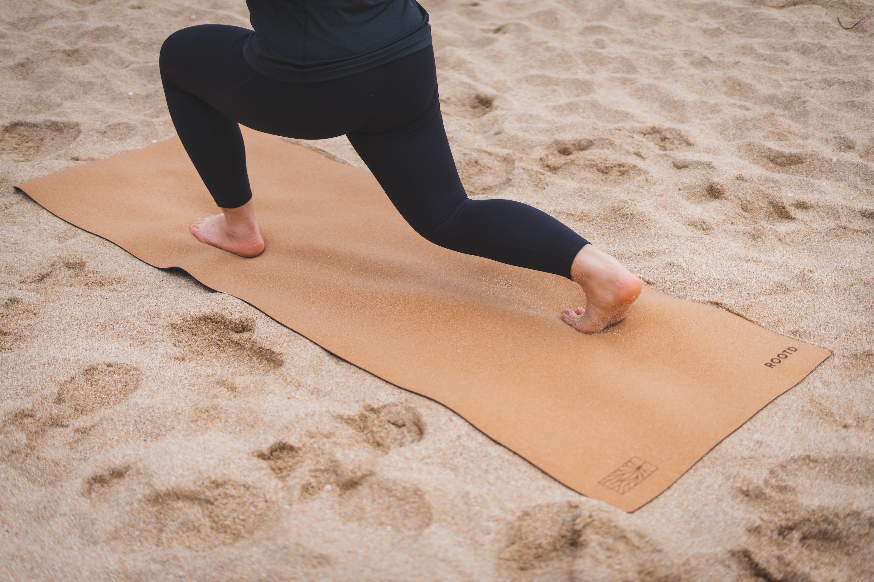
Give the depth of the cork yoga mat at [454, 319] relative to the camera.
1.679 m
